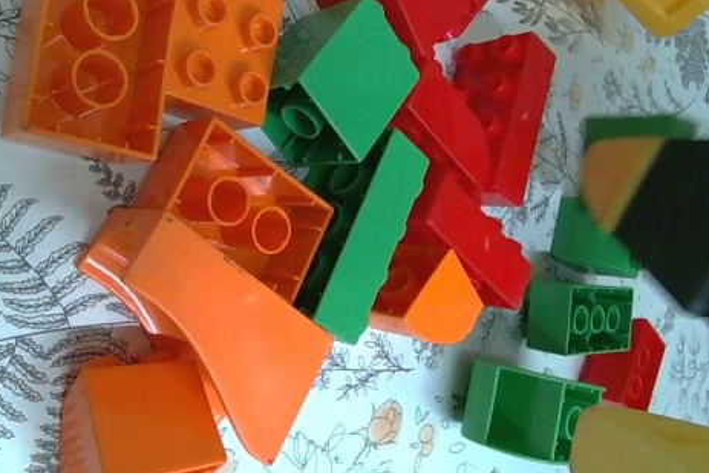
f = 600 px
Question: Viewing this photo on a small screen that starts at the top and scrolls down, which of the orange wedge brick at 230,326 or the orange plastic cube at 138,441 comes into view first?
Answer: the orange wedge brick

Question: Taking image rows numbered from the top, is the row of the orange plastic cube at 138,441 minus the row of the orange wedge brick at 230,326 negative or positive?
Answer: positive

